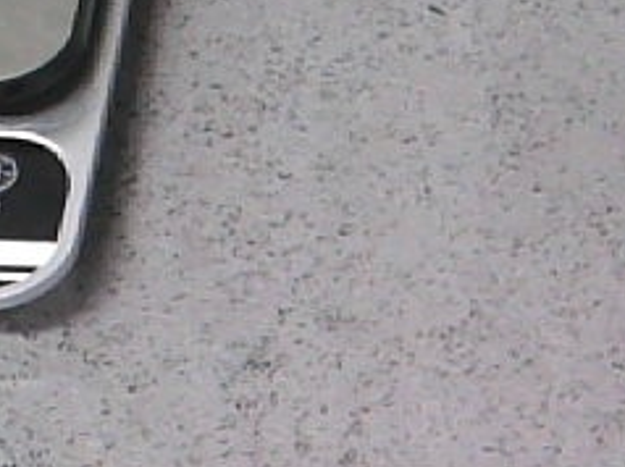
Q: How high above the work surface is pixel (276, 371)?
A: 0.0 cm
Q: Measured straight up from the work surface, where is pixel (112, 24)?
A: 2.2 cm
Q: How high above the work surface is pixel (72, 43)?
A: 3.4 cm
